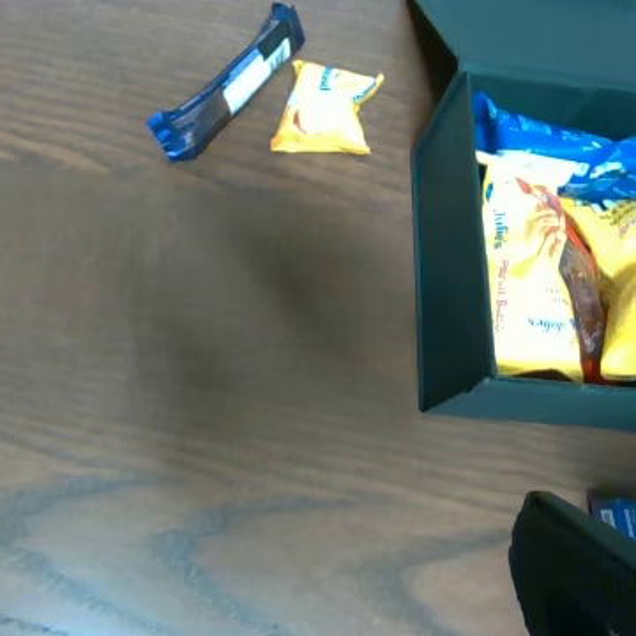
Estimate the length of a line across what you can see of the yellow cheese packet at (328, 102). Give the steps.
Physical size ≈ 5.5 cm
Endpoints: (320, 151), (334, 69)
Size in pixels = √((334 − 320)² + (151 − 69)²) = 83 px
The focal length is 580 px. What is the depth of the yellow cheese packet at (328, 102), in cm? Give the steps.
Depth = focal length × physical size / size in pixels = 580 × 5.5 / 83 = 38.4 cm
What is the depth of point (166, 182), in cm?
36.8
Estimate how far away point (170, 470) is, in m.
0.31
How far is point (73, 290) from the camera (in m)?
0.34
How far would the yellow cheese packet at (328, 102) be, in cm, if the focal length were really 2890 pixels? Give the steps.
Depth = focal length × physical size / size in pixels = 2890 × 5.5 / 83 = 191.5 cm
